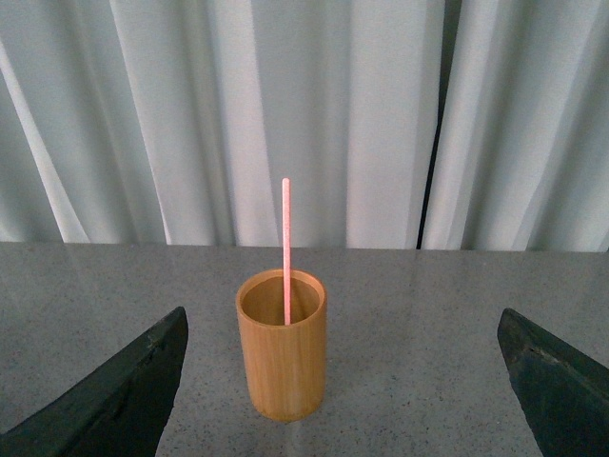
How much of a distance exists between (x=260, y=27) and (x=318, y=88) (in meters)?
0.117

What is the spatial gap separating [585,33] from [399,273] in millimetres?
384

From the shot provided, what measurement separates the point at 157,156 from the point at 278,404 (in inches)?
15.96

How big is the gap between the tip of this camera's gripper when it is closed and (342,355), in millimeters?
367

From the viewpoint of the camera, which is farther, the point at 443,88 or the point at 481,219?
the point at 481,219

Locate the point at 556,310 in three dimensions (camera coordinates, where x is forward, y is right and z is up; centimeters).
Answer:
(51.0, 34.1, -10.5)

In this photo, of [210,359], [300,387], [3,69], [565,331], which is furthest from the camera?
[3,69]

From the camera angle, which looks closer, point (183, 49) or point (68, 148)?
point (183, 49)

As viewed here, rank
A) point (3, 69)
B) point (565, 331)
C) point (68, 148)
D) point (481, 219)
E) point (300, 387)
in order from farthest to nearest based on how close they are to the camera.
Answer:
point (481, 219)
point (68, 148)
point (3, 69)
point (565, 331)
point (300, 387)

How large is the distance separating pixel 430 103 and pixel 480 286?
0.274m

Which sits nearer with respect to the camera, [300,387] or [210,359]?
[300,387]

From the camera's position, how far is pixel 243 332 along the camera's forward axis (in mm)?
325

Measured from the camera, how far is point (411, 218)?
62.2 centimetres

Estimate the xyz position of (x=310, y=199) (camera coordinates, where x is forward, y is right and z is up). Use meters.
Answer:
(0.629, 0.009, 0.056)

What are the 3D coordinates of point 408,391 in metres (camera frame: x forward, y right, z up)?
(0.399, 0.110, -0.168)

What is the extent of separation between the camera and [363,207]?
61.5cm

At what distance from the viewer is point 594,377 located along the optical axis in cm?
7.3

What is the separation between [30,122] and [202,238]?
302 mm

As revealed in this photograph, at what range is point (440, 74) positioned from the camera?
52.9cm

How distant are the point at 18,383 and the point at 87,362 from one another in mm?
69

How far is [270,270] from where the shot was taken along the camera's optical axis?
1.219 ft

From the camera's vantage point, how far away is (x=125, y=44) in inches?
19.11

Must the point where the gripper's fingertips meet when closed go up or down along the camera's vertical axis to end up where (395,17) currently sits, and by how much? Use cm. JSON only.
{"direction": "up", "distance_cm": 29.0}

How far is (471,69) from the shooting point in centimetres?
48.6

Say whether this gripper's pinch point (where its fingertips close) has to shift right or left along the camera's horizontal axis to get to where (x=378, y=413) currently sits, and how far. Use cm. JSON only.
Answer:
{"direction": "right", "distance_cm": 6.5}

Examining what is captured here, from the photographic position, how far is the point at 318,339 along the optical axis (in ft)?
1.077

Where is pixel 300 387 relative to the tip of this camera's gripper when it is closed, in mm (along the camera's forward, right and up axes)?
(243, -12, -118)
